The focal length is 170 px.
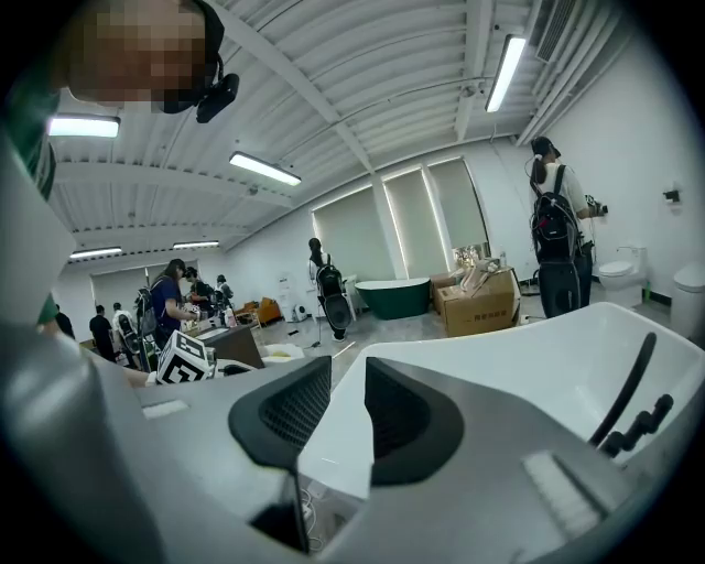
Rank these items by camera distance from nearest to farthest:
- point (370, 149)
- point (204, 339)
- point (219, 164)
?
1. point (204, 339)
2. point (219, 164)
3. point (370, 149)

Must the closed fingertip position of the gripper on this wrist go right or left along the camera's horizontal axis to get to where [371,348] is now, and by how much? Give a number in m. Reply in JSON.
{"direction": "right", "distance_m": 0.137}

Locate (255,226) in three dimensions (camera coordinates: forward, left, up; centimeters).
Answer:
(407.2, 253.3, 132.1)

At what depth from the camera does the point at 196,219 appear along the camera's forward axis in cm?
275.1

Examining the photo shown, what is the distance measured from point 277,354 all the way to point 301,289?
2.261 m

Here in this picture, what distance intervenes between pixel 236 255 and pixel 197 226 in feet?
5.806

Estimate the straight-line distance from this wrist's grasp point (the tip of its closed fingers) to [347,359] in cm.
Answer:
196.0

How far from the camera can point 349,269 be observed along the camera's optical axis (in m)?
3.610

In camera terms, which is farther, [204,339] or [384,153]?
[384,153]

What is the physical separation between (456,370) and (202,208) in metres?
4.249

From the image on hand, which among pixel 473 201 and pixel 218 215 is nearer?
pixel 473 201

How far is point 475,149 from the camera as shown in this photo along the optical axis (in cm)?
216.9

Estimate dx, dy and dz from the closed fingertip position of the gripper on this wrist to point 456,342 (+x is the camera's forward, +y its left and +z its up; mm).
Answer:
(592, -531, -272)

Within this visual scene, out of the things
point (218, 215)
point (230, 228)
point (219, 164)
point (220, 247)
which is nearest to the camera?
point (219, 164)

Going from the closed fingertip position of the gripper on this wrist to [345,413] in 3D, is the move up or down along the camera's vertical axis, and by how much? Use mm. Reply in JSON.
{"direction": "down", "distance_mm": 463}

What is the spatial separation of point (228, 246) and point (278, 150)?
401.3 cm

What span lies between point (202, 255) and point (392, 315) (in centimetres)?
562.4

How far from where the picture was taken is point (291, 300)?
4015mm

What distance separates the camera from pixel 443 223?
8.677 ft

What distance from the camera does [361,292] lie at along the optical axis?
9.265 ft

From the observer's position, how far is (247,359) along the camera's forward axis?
49.90 inches

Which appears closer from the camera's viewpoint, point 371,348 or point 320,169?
point 371,348

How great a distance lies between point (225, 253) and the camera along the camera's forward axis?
4867mm

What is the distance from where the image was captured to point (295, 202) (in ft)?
11.410

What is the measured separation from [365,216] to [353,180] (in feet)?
2.734

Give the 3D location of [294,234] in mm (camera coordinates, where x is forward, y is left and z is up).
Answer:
(3873, 1312, 998)

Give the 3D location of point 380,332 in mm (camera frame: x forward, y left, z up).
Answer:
(2332, -460, -828)
